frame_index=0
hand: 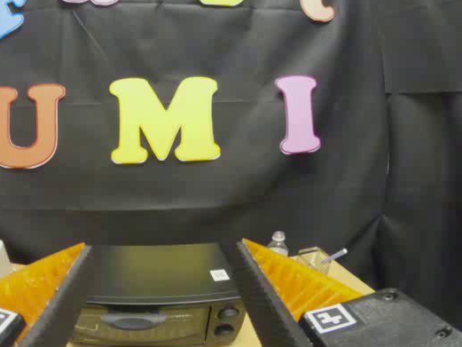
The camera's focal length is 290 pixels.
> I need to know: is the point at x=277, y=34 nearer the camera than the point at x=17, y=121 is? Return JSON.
{"estimate": false}
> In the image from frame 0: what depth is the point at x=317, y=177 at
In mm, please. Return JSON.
{"estimate_mm": 1064}
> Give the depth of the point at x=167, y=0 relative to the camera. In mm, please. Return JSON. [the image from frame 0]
{"estimate_mm": 836}
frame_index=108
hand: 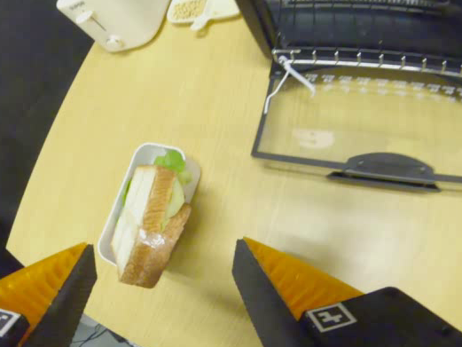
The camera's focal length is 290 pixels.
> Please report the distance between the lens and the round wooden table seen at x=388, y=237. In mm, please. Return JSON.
{"estimate_mm": 237}
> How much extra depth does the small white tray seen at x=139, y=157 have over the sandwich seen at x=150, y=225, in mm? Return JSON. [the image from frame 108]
{"estimate_mm": 106}
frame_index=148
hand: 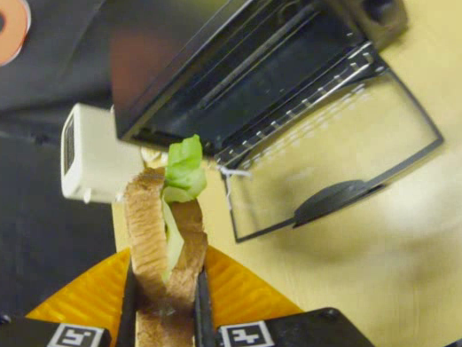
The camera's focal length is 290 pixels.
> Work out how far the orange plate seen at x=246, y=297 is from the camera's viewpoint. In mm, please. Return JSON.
{"estimate_mm": 97}
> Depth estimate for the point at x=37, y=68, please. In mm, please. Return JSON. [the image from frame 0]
{"estimate_mm": 724}
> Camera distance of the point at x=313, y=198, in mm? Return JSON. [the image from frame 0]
{"estimate_mm": 1069}
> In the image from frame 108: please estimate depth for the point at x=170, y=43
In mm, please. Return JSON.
{"estimate_mm": 418}
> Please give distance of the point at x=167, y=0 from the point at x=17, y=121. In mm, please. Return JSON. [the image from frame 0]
{"estimate_mm": 712}
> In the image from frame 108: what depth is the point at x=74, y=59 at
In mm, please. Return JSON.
{"estimate_mm": 788}
